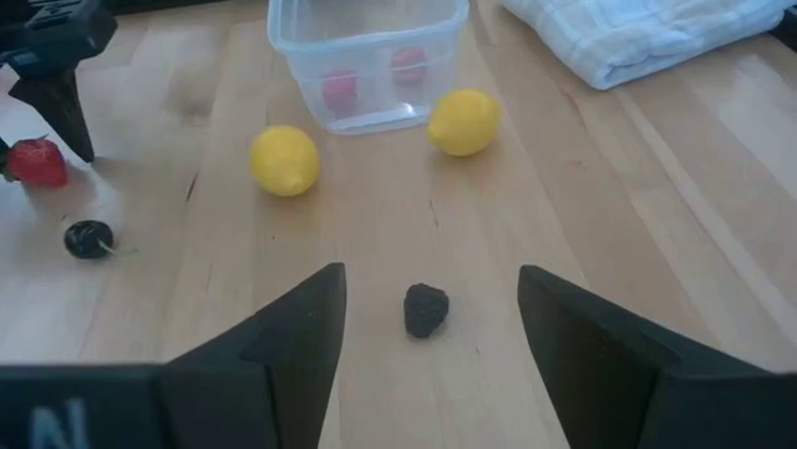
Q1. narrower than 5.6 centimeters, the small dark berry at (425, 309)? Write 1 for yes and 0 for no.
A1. 1

